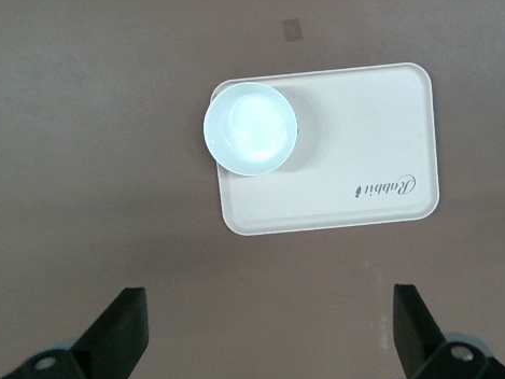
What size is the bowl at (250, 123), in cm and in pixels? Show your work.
Physical span ≈ 12.4 cm
Opposite edges: (250, 82), (250, 176)
Apparent span = 176 − 82 = 94 px
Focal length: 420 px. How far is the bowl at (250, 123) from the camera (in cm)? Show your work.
Distance = focal length × physical span / apparent span = 420 × 12.4 / 94 = 55.4 cm
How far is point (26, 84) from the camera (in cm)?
58.4
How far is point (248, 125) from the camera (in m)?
0.569
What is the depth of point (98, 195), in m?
0.595
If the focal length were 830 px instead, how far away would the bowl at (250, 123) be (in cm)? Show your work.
Distance = focal length × physical span / apparent span = 830 × 12.4 / 94 = 109.5 cm
